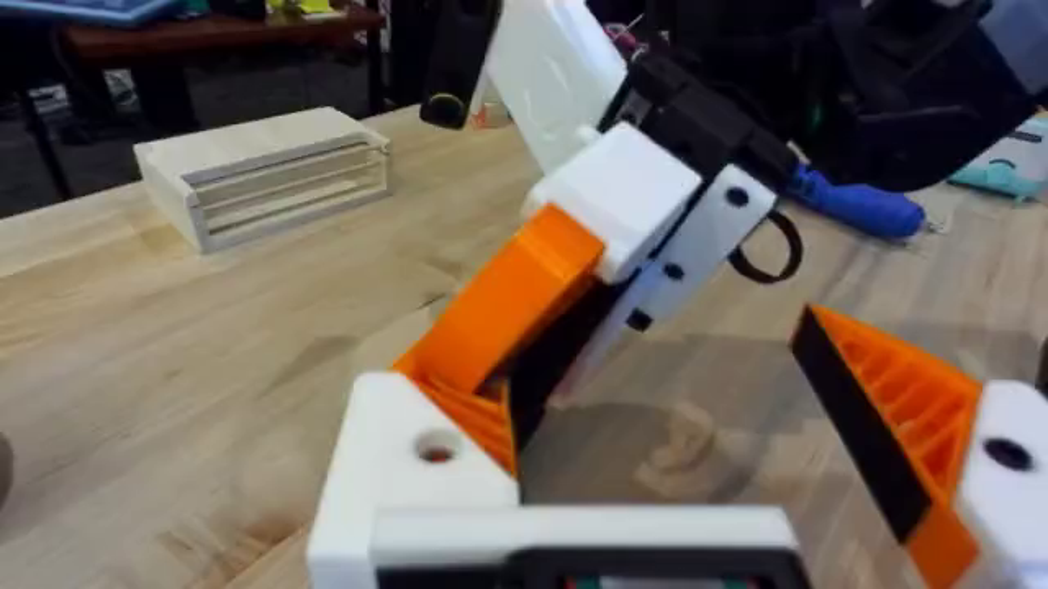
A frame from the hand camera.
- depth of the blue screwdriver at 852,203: 60.1cm
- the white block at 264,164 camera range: 50.6cm
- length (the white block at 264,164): 19.7cm
